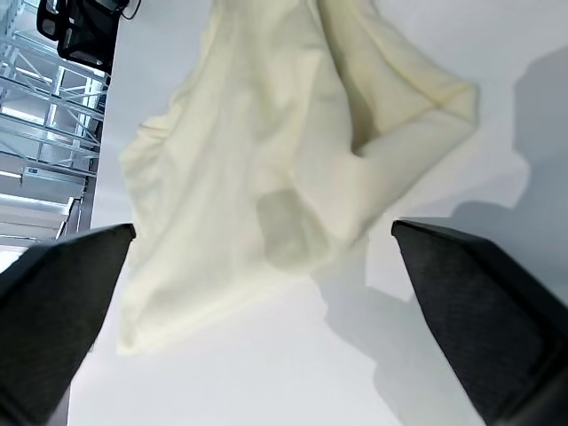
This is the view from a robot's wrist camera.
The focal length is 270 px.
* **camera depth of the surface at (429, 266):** 7.7 cm
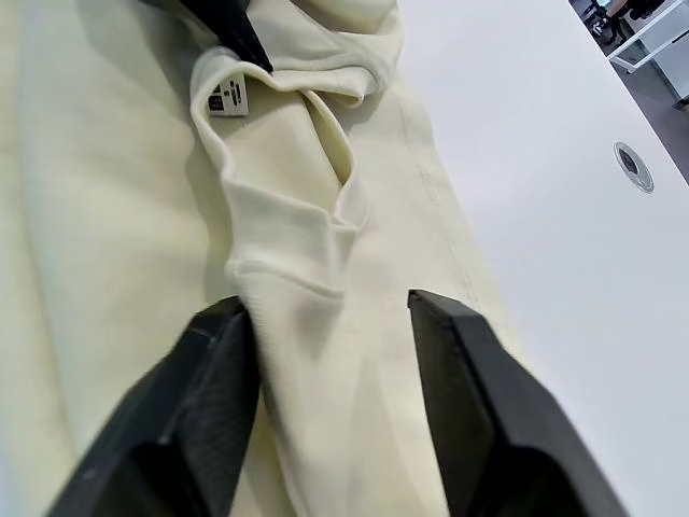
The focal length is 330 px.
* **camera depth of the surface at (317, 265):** 10.1 cm
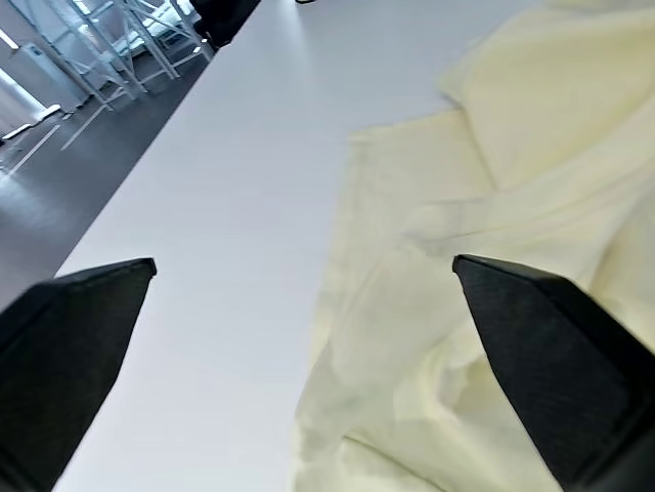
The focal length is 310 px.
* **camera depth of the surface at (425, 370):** 17.3 cm
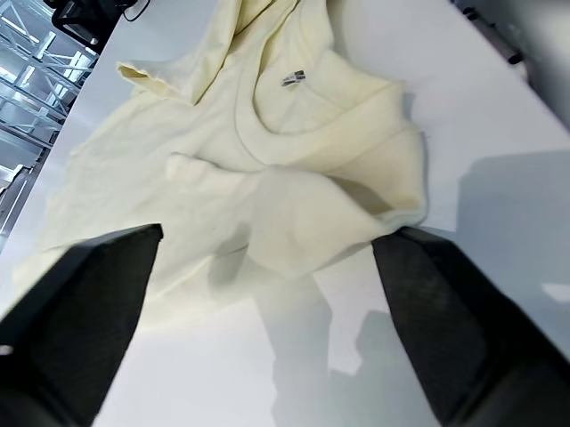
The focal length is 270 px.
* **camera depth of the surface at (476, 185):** 9.0 cm
